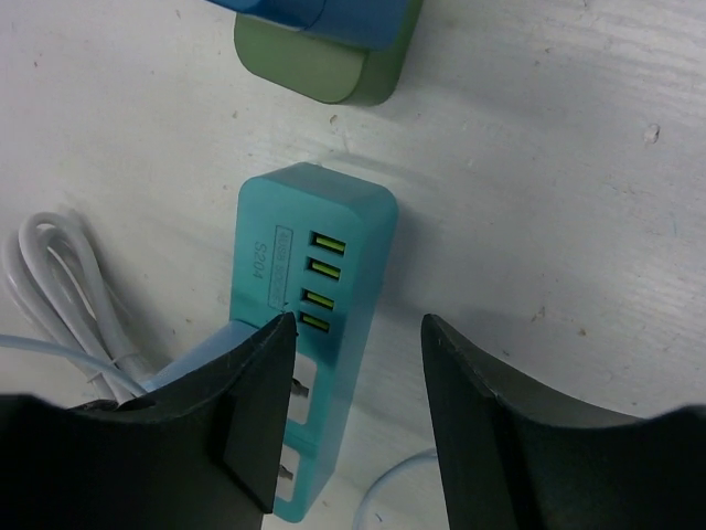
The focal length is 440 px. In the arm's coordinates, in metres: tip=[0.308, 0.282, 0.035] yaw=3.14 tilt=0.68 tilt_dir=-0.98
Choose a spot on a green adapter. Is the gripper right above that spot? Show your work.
Green adapter: at (320, 66)
Spot straight below the gripper: (367, 315)
Error right in the picture: about -0.008 m
Error up in the picture: about 0.081 m
Picture right, in the arm's axes = (cos(yaw), sin(yaw)) = (cos(3.14), sin(3.14)) = (-1.000, 0.002)
Picture up, in the arm's axes = (-sin(yaw), cos(yaw)) = (-0.002, -1.000)
Move = error right * picture right + error up * picture up = -0.008 * (-1.000, 0.002) + 0.081 * (-0.002, -1.000) = (0.008, -0.081) m
Target = tip + move = (0.308, 0.282) + (0.008, -0.081) = (0.316, 0.201) m
Length of the move = sqrt(0.008^2 + (-0.081)^2) = 0.081 m
Lined up (within 0.02 m)? 0.081 >= 0.02, so no
